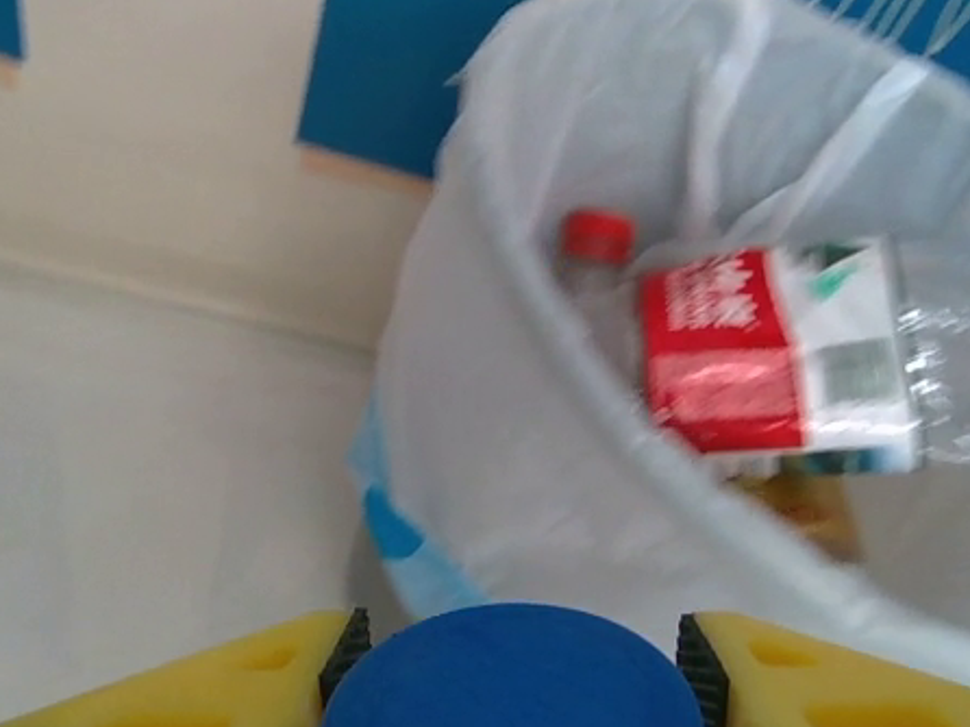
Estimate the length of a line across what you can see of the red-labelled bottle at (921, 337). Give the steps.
True span ≈ 7.6 cm
Edges: (921, 240), (921, 464)
Span in the image = 464 - 240 = 224 px
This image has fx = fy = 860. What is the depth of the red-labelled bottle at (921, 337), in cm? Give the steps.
Distance = focal length · true span / span in the image = 860 · 7.6 / 224 = 29.2 cm
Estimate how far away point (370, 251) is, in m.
0.469
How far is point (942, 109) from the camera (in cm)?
33.7
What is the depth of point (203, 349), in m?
0.476
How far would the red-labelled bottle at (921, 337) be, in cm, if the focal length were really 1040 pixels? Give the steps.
Distance = focal length · true span / span in the image = 1040 · 7.6 / 224 = 35.3 cm
